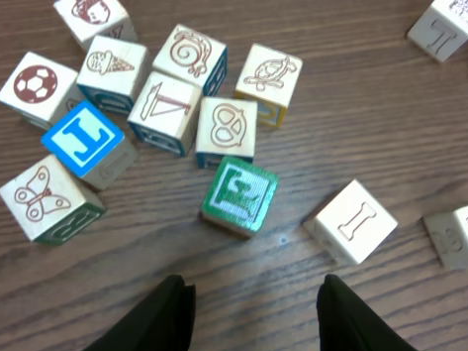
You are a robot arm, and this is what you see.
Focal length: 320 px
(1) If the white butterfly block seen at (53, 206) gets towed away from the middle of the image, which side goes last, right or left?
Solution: right
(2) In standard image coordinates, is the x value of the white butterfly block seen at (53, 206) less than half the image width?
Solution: yes
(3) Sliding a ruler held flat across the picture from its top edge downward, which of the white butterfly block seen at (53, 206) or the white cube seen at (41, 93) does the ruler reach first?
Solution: the white cube
